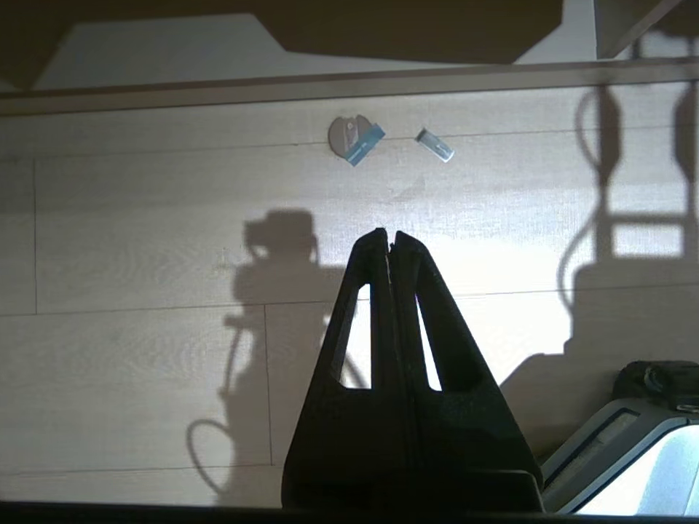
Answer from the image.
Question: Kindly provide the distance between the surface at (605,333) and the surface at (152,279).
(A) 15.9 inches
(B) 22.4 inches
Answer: B

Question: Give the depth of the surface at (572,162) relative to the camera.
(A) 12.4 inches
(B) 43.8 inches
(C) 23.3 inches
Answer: C

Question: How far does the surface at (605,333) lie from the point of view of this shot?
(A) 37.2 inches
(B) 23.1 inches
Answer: B

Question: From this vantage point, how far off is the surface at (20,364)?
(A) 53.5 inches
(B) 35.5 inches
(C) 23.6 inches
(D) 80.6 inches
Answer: C

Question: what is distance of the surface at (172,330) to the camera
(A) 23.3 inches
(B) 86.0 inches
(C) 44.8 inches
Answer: A

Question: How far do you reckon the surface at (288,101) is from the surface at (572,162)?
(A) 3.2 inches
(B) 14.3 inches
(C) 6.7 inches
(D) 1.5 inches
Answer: B

